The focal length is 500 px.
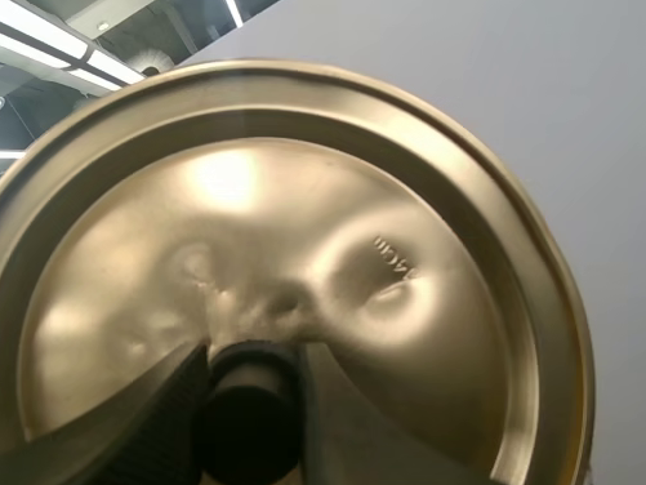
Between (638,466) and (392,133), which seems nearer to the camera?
(392,133)

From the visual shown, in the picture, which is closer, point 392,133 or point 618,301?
point 392,133

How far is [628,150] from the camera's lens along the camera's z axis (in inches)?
14.95

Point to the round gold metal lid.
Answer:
(271, 214)

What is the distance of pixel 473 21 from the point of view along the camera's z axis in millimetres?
387

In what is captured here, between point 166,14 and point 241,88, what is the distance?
6.974 feet

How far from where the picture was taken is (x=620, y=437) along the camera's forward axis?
40.8 cm

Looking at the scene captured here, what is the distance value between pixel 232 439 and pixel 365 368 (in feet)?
0.156

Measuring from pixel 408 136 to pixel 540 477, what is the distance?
0.344 feet

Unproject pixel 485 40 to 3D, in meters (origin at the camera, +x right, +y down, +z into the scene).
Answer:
(0.125, -0.155, 0.386)

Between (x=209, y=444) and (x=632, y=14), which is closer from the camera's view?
(x=209, y=444)

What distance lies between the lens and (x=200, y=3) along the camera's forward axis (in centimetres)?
201.8

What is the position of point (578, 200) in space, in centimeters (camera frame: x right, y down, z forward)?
(19.3, -3.2, 38.2)

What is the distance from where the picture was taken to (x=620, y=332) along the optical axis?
394 mm

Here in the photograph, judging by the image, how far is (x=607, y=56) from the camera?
38.1 centimetres

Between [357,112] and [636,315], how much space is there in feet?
1.147

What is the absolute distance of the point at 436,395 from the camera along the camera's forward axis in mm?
146

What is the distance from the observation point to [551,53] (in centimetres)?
38.3
